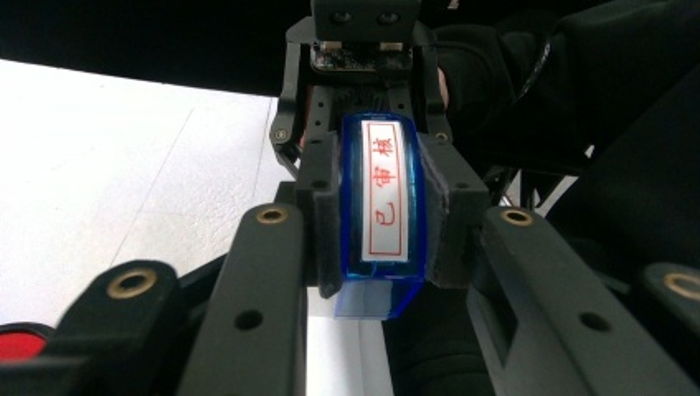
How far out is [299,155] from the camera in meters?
0.162

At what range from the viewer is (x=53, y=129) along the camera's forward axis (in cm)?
36.4

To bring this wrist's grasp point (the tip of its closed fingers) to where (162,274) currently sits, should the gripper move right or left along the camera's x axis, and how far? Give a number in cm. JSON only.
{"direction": "left", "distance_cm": 3.9}

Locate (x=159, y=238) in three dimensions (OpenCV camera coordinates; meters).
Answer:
(-0.154, 0.032, 0.288)

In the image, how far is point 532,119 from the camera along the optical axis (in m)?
0.371

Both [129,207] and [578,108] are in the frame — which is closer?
[129,207]

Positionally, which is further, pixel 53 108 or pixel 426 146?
pixel 53 108

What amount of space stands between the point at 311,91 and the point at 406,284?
10.4 centimetres

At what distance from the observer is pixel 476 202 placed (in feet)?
0.289

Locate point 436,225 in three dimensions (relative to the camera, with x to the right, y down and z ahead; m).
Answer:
(0.023, 0.007, 0.094)

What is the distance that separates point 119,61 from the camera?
29.04 inches

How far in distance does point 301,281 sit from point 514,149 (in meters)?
0.380

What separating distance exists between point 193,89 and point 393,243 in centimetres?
46.6

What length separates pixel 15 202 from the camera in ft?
0.941

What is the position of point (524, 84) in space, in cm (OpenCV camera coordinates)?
(16.8, -10.9, 34.4)

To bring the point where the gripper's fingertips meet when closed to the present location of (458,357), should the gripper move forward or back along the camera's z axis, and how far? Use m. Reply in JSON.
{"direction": "forward", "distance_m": 0.137}

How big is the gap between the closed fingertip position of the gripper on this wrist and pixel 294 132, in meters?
0.063

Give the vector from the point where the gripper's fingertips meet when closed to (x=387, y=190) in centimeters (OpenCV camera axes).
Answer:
(0.7, 0.2, 0.1)

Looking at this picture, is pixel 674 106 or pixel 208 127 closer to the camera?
pixel 674 106

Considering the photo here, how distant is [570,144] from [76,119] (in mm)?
529

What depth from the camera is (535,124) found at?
14.74 inches

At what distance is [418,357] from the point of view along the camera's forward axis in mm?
252

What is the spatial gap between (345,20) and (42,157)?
1.128 ft

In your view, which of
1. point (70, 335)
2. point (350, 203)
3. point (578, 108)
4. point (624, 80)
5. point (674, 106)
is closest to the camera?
point (70, 335)

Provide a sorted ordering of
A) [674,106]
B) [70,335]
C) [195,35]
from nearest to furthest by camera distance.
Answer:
[70,335], [674,106], [195,35]

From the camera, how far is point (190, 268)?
27.3cm

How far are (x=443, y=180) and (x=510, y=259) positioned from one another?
1.18 inches
